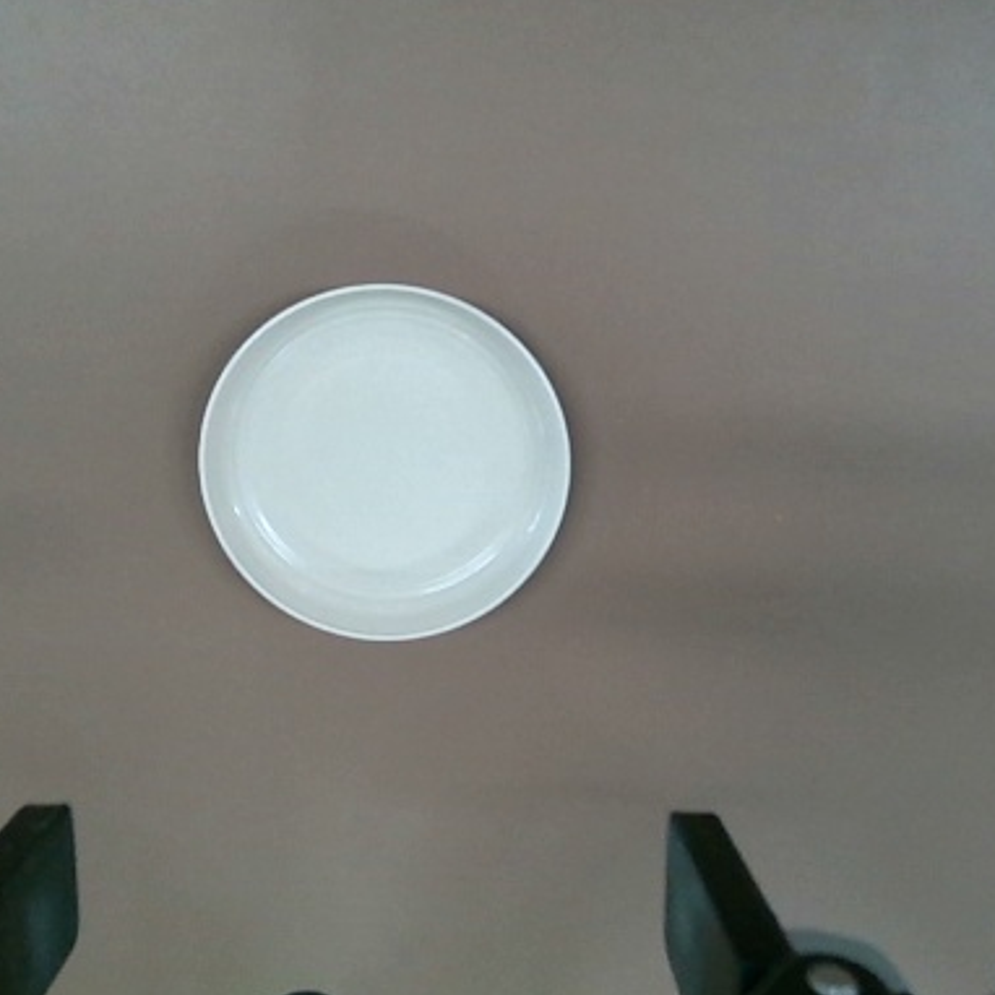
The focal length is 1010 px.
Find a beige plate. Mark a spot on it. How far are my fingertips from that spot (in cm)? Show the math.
Where the fingertips would meet: pixel (380, 834), depth: about 16.4 cm
Beige plate: pixel (384, 459), depth: about 56.0 cm
Forward = object depth - fingertip depth = 56.0 - 16.4 = 39.6 cm
Right of the fingertips: about -2.4 cm
Down from the fingertips: about -6.4 cm
Straight-line distance = sqrt(forward^2 + right^2 + down^2) = sqrt(39.6^2 + (-2.4)^2 + (-6.4)^2) = 40.2 cm
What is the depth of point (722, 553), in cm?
57.7
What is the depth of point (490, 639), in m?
0.593
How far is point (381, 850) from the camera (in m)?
0.631
